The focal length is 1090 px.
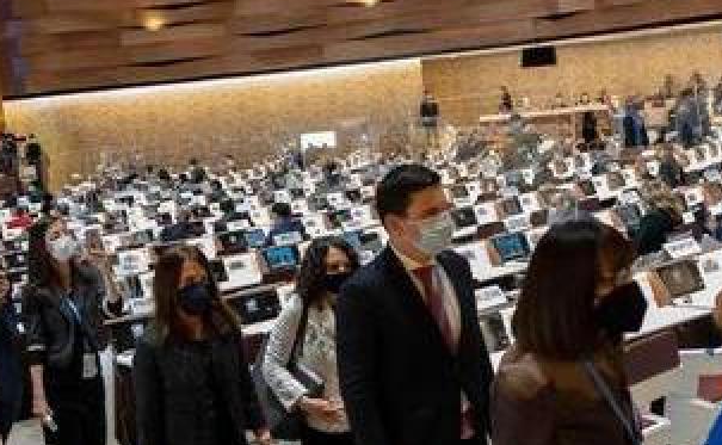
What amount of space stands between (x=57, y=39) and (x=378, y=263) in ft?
83.9

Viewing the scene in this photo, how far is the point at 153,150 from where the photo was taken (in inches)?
1132

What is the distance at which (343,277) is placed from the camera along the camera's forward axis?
374 cm

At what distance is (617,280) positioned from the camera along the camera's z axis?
7.27 feet

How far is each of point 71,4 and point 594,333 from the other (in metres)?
26.5

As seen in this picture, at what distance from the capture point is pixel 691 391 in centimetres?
527

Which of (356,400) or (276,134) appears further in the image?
(276,134)

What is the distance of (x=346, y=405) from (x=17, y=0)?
2587cm

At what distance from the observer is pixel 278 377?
12.1 feet

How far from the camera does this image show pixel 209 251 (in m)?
10.6

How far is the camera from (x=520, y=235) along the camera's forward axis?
8659mm

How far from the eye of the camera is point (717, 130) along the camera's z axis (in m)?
18.9

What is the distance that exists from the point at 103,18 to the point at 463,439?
84.5 feet

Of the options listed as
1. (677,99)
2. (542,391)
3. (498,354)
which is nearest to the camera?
(542,391)

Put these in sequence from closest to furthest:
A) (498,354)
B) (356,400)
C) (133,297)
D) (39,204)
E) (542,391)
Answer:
1. (542,391)
2. (356,400)
3. (498,354)
4. (133,297)
5. (39,204)

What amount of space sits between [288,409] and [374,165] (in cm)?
1707

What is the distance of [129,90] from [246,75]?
311 centimetres

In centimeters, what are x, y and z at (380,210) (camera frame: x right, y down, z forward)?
(5, -3, 289)

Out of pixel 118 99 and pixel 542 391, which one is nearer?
pixel 542 391

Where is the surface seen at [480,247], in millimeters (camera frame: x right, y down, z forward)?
(901, 193, 8408)

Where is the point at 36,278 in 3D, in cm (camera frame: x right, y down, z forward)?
(-149, 26, 491)

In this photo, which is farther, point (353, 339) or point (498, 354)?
point (498, 354)

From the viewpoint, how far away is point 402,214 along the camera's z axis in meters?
2.85
